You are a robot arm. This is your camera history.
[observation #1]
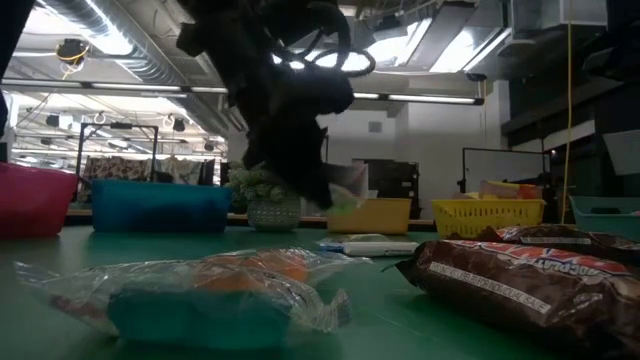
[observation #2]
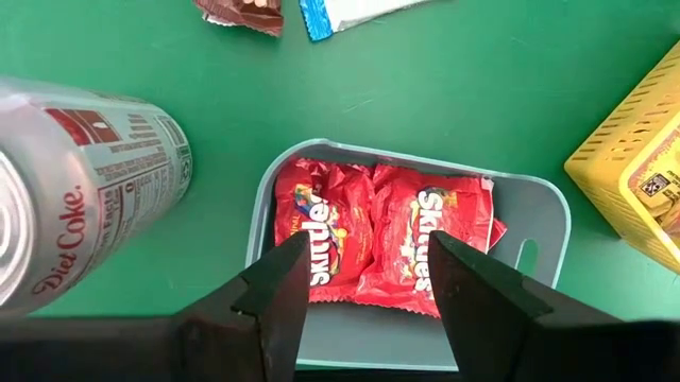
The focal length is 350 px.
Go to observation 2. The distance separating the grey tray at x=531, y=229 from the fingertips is 126 mm.
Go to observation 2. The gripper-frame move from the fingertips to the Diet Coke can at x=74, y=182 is 75 mm to the left, 28 mm up and 17 mm back.
